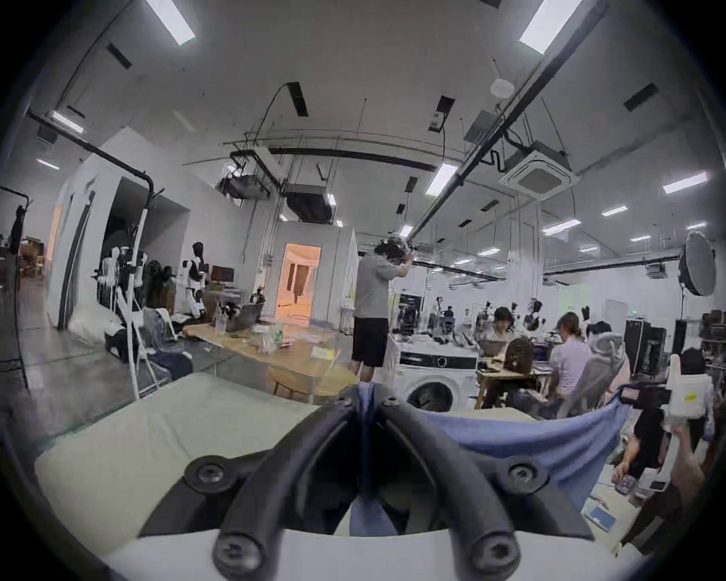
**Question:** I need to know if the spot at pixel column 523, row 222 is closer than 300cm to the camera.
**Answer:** No

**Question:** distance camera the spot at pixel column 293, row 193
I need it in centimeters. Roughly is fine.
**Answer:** From the lens, the spot at pixel column 293, row 193 is about 469cm away.

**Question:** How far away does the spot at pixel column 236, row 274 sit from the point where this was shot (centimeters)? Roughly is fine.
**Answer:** The spot at pixel column 236, row 274 appears at a camera distance of 526cm.

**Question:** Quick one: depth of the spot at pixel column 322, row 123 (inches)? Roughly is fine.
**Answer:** Looking through the camera, the spot at pixel column 322, row 123 is about 169in away.

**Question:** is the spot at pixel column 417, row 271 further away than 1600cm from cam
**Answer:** No

